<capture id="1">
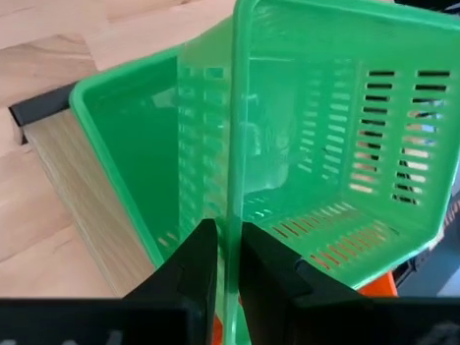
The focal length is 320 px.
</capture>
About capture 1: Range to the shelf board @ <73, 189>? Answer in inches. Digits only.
8
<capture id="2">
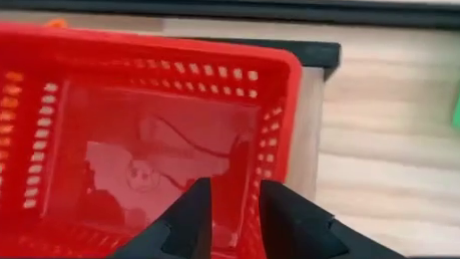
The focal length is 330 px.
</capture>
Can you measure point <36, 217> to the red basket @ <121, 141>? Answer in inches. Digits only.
3
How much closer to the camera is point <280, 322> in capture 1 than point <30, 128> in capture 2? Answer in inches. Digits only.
5
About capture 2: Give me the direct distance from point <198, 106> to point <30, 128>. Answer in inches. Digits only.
4
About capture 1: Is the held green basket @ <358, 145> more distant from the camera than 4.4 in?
yep
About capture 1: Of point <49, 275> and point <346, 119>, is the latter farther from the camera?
nope
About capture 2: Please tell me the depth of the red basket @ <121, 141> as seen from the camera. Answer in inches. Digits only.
8
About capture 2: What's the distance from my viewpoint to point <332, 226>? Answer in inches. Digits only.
3
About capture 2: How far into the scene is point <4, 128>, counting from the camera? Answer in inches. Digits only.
7
